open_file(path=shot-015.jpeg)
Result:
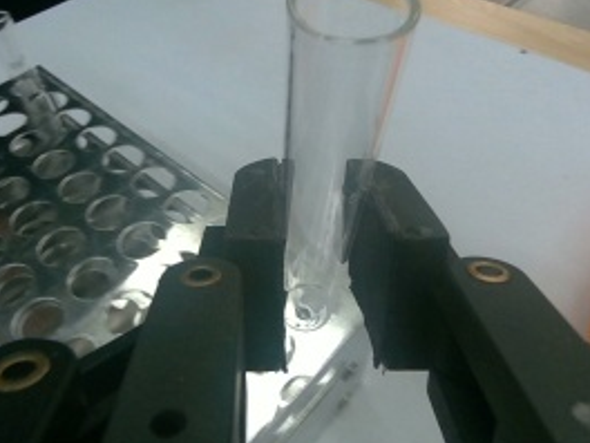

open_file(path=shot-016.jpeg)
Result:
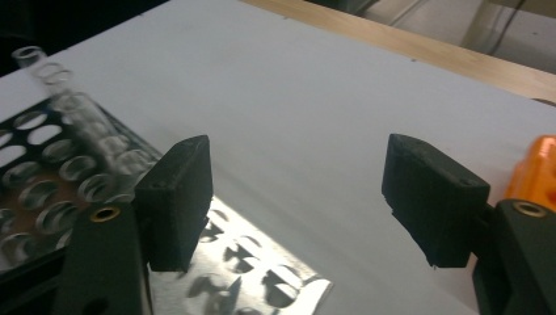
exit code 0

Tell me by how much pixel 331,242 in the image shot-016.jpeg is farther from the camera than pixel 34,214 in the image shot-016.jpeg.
6.1 cm
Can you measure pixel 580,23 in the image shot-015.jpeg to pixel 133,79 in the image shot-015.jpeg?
185.7 cm
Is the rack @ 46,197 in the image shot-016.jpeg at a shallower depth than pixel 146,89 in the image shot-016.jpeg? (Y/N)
Y
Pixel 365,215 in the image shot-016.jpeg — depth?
22.5 cm
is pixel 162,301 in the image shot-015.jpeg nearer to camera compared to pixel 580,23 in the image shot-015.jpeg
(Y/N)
Y
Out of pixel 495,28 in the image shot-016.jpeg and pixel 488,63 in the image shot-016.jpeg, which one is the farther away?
Pixel 495,28 in the image shot-016.jpeg
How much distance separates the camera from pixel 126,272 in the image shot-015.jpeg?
18.3 cm
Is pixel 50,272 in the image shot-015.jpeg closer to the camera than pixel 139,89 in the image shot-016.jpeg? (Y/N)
Y
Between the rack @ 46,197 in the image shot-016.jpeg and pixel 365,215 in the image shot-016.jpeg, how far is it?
21.2 cm
